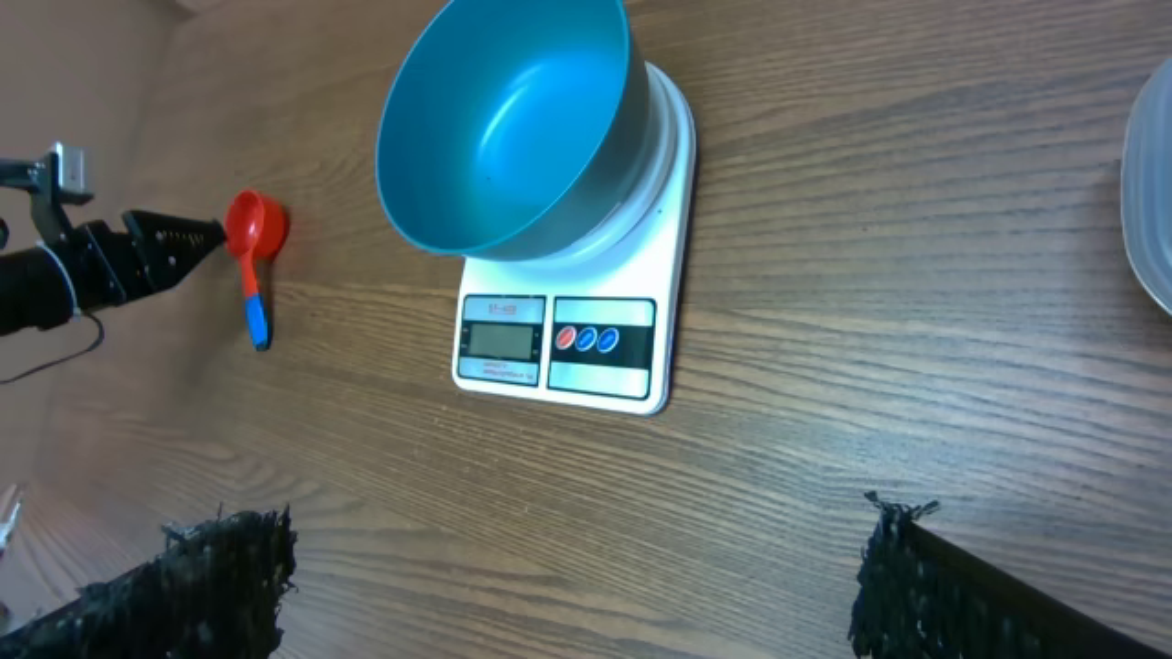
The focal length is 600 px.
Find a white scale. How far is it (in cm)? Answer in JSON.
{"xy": [568, 313], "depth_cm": 35.0}
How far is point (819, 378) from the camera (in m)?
0.289
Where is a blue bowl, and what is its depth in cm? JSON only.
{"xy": [515, 130], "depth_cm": 37.7}
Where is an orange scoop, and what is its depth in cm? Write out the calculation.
Location: (253, 222)
Endpoints: (256, 193), (256, 348)
Apparent size = 348 - 193 = 155 px
True size ~ 14.9 cm
Distance from the camera = focal length * true size / apparent size = 600 * 14.9 / 155 = 57.7 cm
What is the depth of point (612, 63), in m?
0.336
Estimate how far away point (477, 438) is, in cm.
39.1
